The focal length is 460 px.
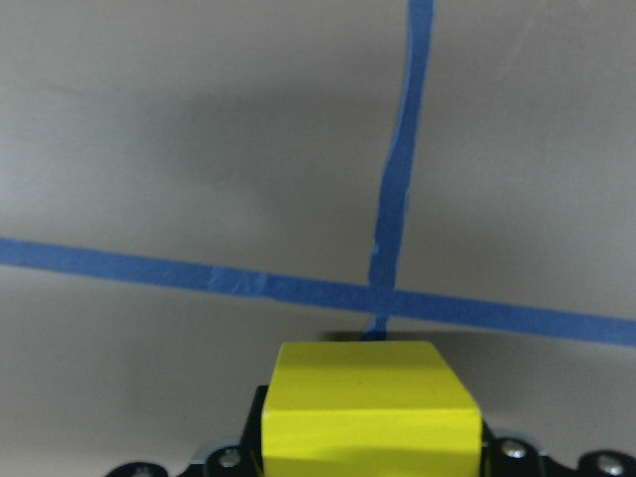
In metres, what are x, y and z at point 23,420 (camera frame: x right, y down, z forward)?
(-0.120, 0.074, 0.190)

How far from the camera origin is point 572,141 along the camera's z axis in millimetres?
171

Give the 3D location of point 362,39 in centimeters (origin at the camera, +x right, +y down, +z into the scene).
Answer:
(1.6, -7.3, 16.9)

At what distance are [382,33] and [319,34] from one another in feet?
0.076

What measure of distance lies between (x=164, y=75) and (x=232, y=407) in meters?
0.131

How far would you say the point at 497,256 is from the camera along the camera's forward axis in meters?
0.177

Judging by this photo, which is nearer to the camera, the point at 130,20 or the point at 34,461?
the point at 130,20

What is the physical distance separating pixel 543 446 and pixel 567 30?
0.160 metres

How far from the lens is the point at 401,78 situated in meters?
0.170

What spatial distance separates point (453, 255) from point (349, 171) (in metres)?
0.051

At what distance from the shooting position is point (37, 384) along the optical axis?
0.187 metres

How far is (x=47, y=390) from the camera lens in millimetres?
188

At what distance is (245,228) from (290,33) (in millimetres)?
74

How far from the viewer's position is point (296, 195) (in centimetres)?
17.7

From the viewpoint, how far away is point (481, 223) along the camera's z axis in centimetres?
17.6

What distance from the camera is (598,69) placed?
0.168m

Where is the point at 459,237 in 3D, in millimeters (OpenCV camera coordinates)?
(54, 0, 176)

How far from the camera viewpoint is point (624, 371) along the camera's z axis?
18.1 cm

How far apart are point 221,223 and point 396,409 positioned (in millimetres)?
103
